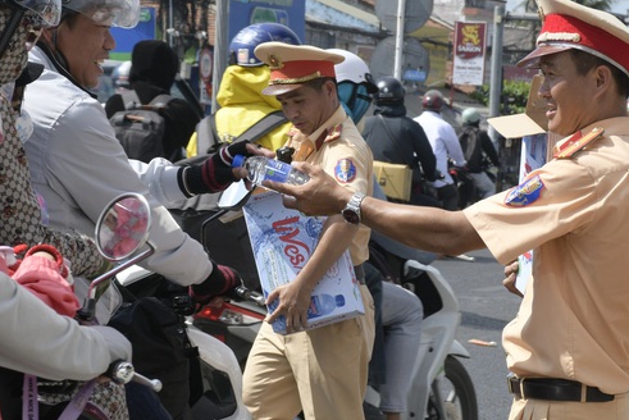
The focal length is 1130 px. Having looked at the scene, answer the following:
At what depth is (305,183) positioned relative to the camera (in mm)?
3438

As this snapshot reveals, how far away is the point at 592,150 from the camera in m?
3.09

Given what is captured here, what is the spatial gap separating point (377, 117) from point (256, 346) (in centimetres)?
665

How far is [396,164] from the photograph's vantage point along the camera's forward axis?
34.6 feet

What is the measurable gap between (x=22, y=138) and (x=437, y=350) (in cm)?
294

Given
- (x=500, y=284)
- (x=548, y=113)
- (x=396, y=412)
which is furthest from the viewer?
(x=500, y=284)

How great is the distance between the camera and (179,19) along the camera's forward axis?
28181mm

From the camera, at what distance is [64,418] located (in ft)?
8.03

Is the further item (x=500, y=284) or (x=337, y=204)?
(x=500, y=284)

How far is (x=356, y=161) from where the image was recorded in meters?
4.23

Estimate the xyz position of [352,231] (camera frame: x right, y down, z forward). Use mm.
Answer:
(141, 77, 4125)

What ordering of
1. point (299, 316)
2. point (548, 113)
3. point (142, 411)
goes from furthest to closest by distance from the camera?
1. point (299, 316)
2. point (548, 113)
3. point (142, 411)

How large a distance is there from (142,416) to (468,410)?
3204 millimetres

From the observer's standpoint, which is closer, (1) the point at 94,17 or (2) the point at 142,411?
(2) the point at 142,411

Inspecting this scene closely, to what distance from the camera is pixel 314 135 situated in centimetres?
441

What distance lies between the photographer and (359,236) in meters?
4.43

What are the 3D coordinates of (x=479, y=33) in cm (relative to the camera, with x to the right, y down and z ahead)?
(430, -459, 2925)

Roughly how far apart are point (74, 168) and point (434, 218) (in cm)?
103

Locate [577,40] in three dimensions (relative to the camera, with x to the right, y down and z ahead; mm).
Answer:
(732, -473, 3135)

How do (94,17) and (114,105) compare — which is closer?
(94,17)

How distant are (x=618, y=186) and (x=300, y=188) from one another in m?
0.96

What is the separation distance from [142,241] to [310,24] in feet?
106

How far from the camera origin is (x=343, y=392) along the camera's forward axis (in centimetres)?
430
